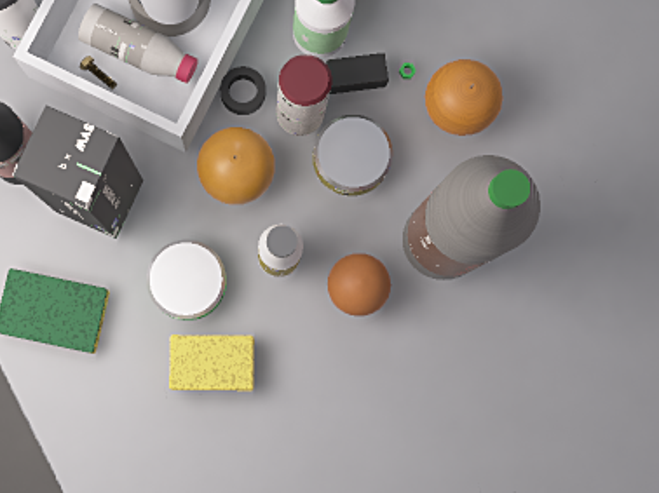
the bottle @ <135, 44> depth value - 1118 millimetres
depth to the box @ <79, 171> - 932 millimetres
sensor-to-can @ <302, 94> distance - 1034 millimetres
estimated 3D distance, the sponge @ <51, 310> to the box @ <79, 171> - 227 millimetres
the point at <21, 2> to the bottle @ <135, 44> dist - 130 millimetres
viewer distance to the sponge @ <51, 310> - 1098 millimetres
distance camera to the point at <386, 138> - 1136 millimetres
